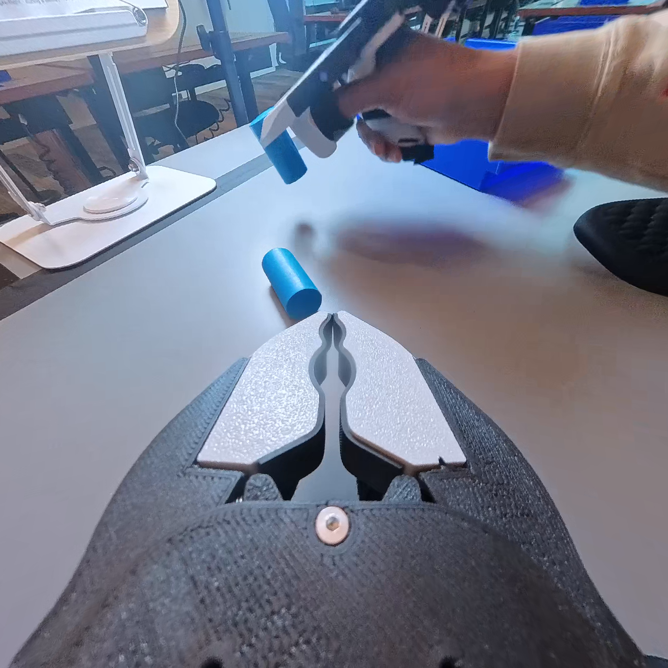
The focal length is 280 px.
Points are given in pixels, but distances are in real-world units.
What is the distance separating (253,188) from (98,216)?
0.610ft

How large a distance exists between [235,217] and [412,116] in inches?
8.40

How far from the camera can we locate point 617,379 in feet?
0.589

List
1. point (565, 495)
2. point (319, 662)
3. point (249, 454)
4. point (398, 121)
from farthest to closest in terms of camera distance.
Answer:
point (398, 121), point (565, 495), point (249, 454), point (319, 662)

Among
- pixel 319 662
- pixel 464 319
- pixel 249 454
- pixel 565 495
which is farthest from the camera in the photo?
pixel 464 319

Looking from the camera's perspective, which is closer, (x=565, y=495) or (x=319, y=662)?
(x=319, y=662)

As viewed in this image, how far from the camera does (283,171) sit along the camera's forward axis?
0.939 ft

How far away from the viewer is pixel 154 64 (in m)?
1.261

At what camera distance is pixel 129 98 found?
58.65 inches

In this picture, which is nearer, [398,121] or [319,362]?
[319,362]

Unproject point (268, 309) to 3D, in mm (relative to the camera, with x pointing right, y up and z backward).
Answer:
(-55, 21, -235)

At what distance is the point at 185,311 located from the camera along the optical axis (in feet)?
0.780

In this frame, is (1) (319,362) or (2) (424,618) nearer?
(2) (424,618)

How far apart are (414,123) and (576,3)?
3.047 meters

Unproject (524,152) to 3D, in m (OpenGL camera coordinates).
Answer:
(0.158, 0.151, -0.233)

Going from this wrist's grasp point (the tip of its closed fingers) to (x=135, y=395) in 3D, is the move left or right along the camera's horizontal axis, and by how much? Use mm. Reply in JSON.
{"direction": "left", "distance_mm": 134}

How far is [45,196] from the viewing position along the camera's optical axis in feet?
6.763

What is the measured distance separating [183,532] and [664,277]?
0.335 metres

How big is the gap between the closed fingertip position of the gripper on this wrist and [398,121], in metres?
0.210

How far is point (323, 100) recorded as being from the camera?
0.218 m

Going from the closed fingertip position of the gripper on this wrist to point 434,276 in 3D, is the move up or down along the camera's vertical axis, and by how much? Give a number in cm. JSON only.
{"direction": "up", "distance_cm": 4.3}

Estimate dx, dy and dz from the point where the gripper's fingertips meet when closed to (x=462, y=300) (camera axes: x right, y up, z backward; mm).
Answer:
(105, 18, -85)

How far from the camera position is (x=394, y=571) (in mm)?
44

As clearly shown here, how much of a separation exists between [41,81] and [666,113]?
67.08 inches

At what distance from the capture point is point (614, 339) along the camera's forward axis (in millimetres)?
199

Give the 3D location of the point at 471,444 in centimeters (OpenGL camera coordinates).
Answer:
(3.4, -2.7, -6.8)

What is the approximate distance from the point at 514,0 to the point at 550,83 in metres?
6.508
